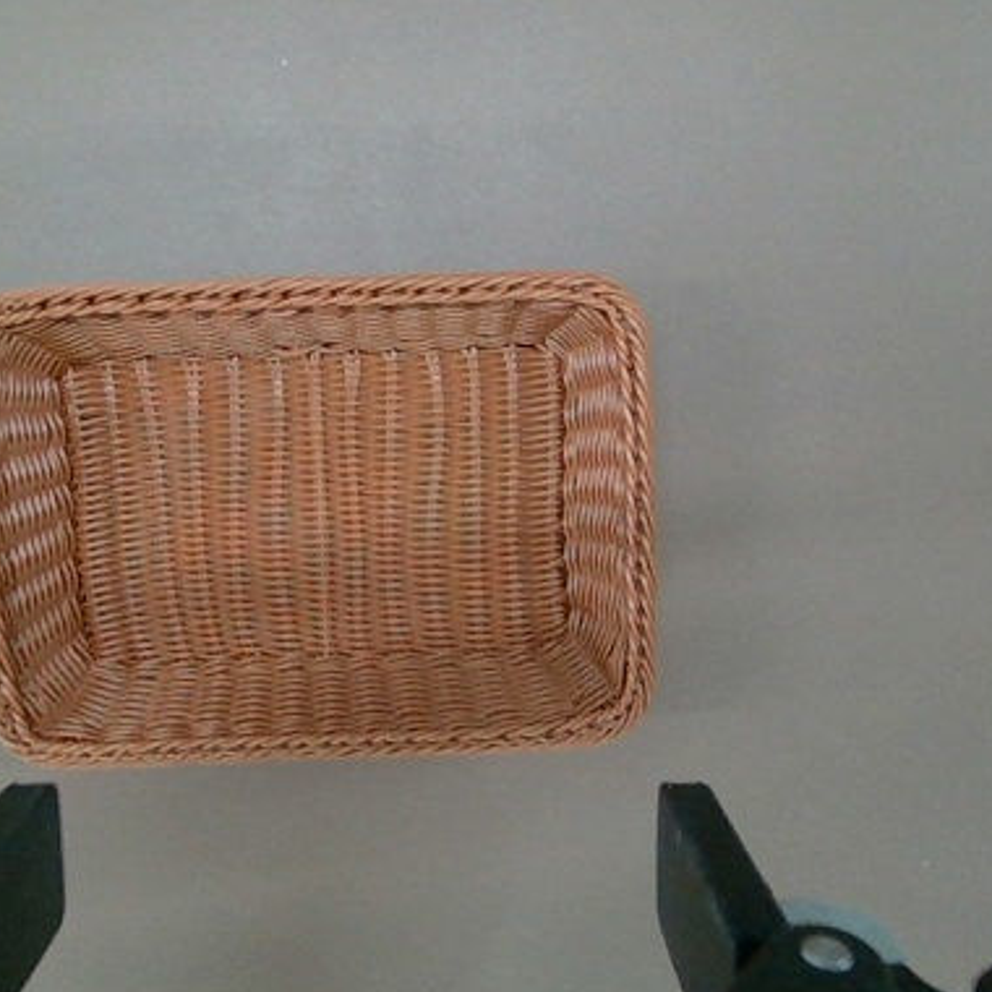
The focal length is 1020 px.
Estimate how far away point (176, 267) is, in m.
0.551
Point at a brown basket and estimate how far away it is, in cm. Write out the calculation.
Position in the image: (288, 518)
Endpoints: (297, 279), (315, 754)
Span in pixels = √((315 − 297)² + (754 − 279)²) = 475 px
Actual span ≈ 24.1 cm
Distance from the camera = focal length × actual span ÷ span in pixels = 1020 × 24.1 ÷ 475 = 51.8 cm
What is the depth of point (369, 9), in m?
0.538
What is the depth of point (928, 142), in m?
0.557
